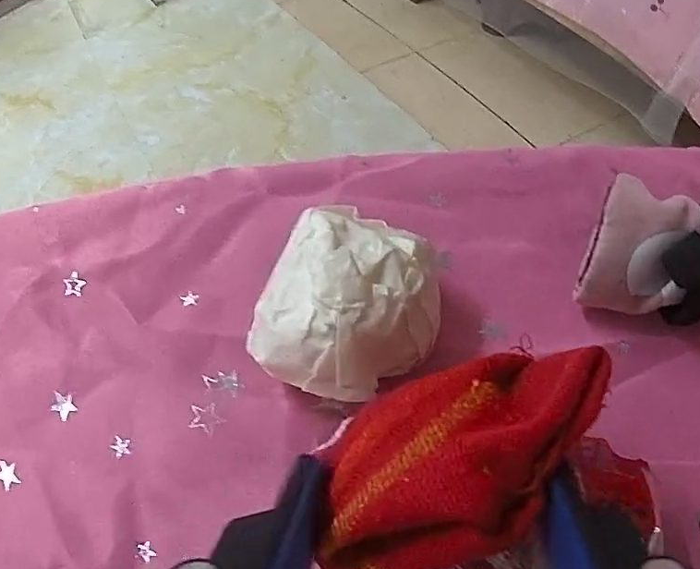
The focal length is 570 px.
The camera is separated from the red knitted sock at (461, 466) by 99 mm.
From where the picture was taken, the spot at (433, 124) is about 1333 mm away.
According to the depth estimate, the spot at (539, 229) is 201 mm from the camera.
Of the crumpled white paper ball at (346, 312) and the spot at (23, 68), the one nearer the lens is the crumpled white paper ball at (346, 312).
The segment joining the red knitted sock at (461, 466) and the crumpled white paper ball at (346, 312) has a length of 59 mm.
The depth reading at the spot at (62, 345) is 182 mm.
